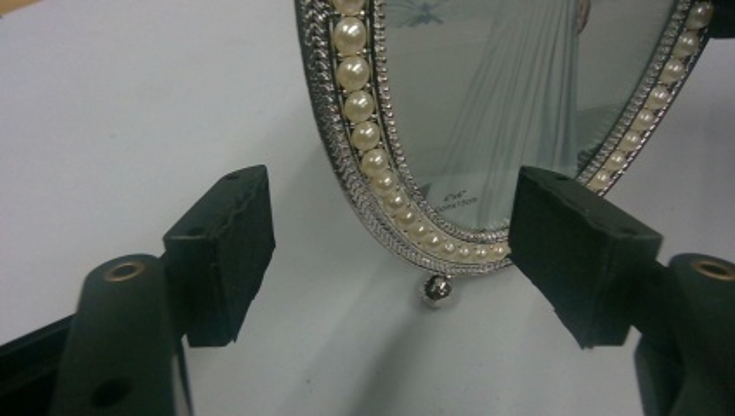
The surface at (x=588, y=224) lies at roughly 0.077 meters from the camera.
The photo places the surface at (x=224, y=288) at a depth of 0.072 meters.
From the lens, the surface at (x=477, y=241) is about 0.117 meters away.
From where the picture was taken, the surface at (x=517, y=361) is about 0.134 meters away.
From where the picture was taken, the surface at (x=595, y=139) is about 0.141 meters away.
Compared with the surface at (x=208, y=361), the surface at (x=111, y=37) is farther from the lens by 0.110 meters.
A string stretched from the surface at (x=477, y=241) to the surface at (x=224, y=288) would measure 0.077 meters.
